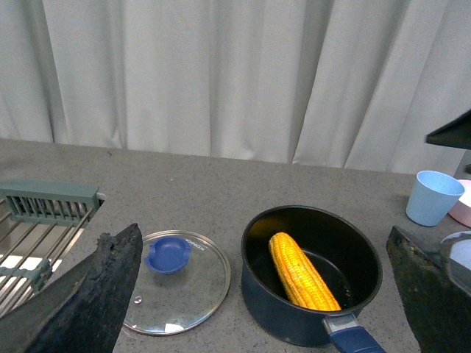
Q1. How far are the fingers' ends from the corn at pixel (306, 288)?
1: 56 centimetres 2: 27 centimetres
A1. 2

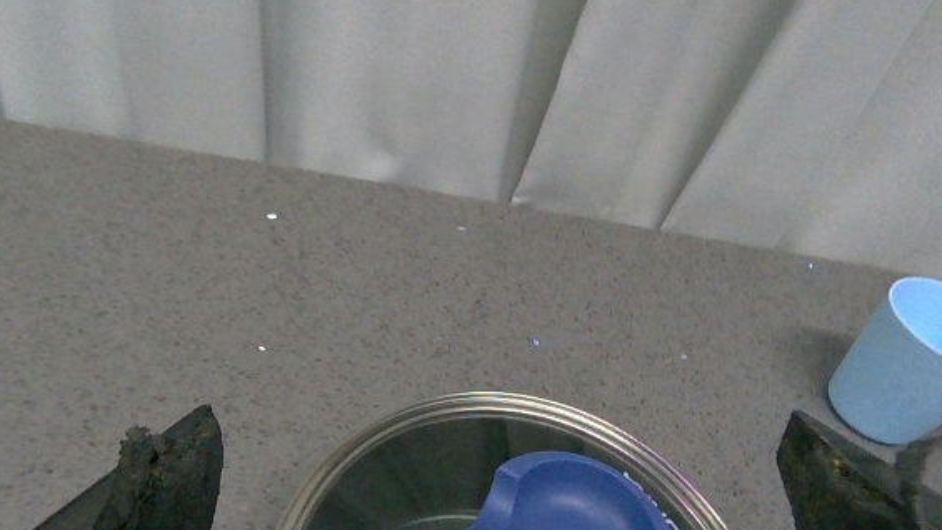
Q2. How far are the fingers' ends from the cup at pixel (897, 384)?
1: 38 centimetres 2: 64 centimetres
A2. 1

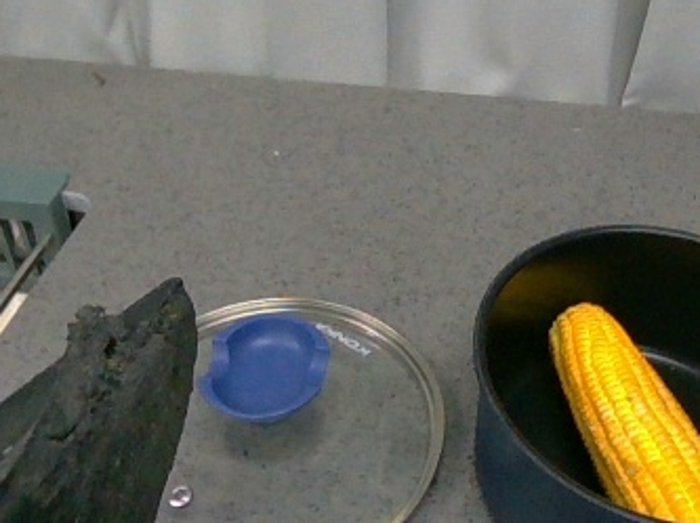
Q3. How far are the fingers' ends from the corn at pixel (661, 471)?
1: 15 centimetres 2: 27 centimetres
A3. 2

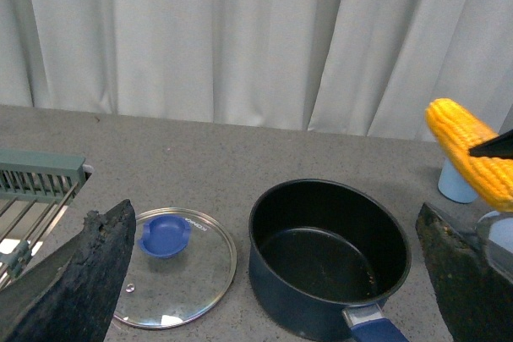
Q4. How far are the fingers' ends from the corn at pixel (455, 128)?
1: 31 centimetres 2: 55 centimetres
A4. 1

